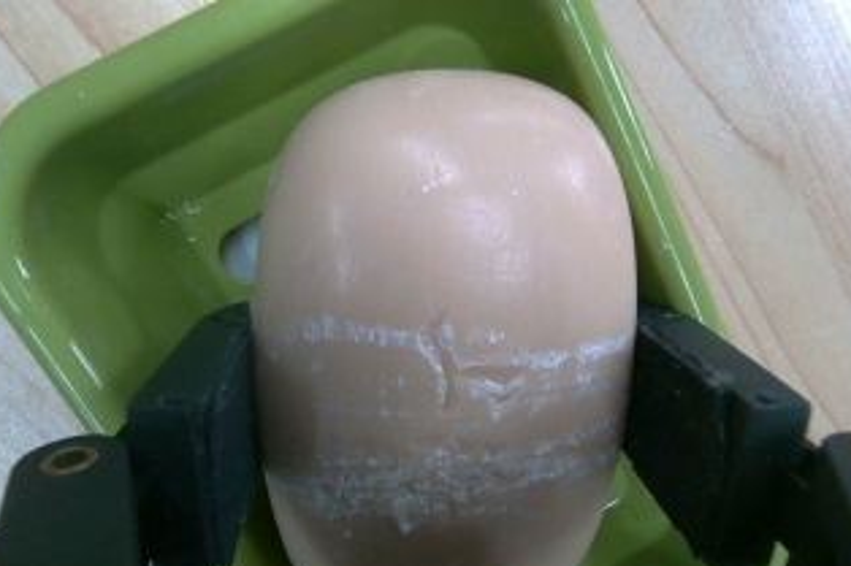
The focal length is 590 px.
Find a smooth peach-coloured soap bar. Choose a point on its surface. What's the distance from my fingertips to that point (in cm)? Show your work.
Where the fingertips would meet: pixel (454, 358), depth: about 11.2 cm
Smooth peach-coloured soap bar: pixel (445, 296), depth: about 7.0 cm
Forward = object depth - fingertip depth = 7.0 - 11.2 = -4.2 cm
Right of the fingertips: about -0.4 cm
Down from the fingertips: about -1.0 cm
Straight-line distance = sqrt(forward^2 + right^2 + down^2) = sqrt((-4.2)^2 + (-0.4)^2 + (-1.0)^2) = 4.3 cm
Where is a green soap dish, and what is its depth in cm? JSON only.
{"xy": [123, 171], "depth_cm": 9.8}
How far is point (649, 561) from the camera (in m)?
0.119
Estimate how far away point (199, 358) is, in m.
0.075
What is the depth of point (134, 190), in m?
0.104
